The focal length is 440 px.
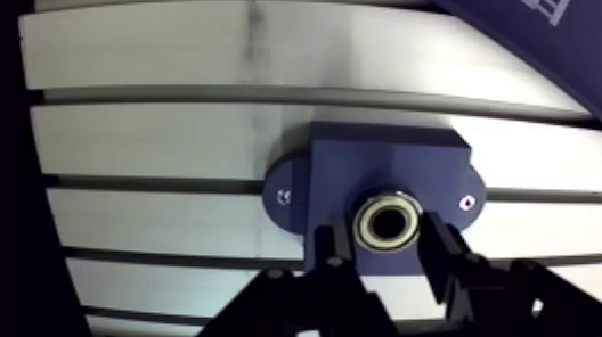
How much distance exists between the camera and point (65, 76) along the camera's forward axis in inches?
7.76

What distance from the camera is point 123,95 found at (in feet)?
0.687

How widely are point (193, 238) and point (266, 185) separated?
0.059 meters

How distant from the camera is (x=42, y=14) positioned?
18.3 cm

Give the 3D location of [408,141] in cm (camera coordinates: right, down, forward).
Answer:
(4.9, -1.2, 19.5)

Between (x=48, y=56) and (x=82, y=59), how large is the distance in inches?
0.82

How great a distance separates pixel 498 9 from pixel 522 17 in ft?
0.045

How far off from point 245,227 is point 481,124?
0.452 feet

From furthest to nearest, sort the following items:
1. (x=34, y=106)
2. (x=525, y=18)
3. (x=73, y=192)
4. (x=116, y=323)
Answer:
(x=116, y=323)
(x=73, y=192)
(x=34, y=106)
(x=525, y=18)

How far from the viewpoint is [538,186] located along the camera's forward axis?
9.02 inches

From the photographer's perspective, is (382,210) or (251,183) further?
(251,183)

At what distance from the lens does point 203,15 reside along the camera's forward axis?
0.188m

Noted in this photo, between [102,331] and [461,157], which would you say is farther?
[102,331]

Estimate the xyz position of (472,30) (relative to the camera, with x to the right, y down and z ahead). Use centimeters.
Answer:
(8.2, -6.8, 19.2)

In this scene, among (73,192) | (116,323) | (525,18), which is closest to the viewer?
(525,18)

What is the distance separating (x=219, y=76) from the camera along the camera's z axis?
0.201 metres

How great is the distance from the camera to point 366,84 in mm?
204

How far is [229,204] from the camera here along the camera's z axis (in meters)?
0.231

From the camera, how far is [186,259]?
251 mm

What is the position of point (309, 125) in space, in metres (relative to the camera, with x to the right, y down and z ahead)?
(0.004, -0.021, 0.213)

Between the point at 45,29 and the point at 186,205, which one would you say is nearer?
the point at 45,29

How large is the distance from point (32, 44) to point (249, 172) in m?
0.135

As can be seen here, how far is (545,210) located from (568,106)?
6.7 centimetres
